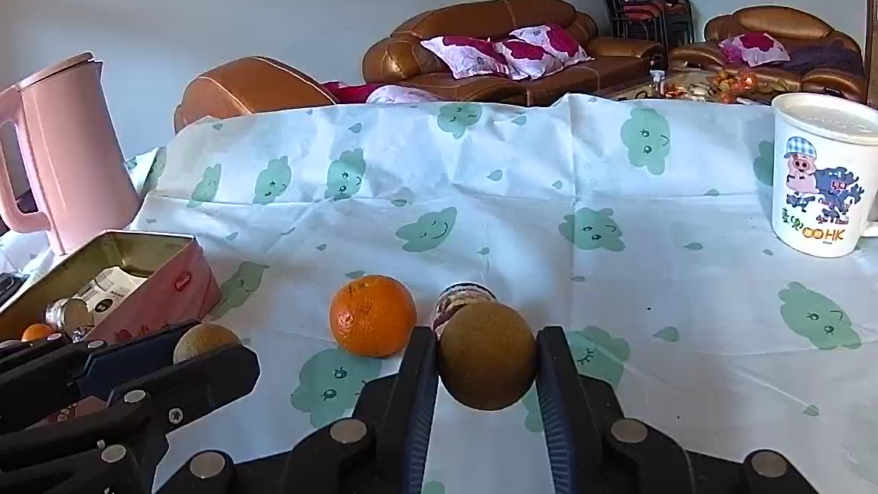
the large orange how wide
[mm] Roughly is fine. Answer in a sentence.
My estimate is 45mm.

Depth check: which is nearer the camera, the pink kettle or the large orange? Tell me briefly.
The large orange, I think.

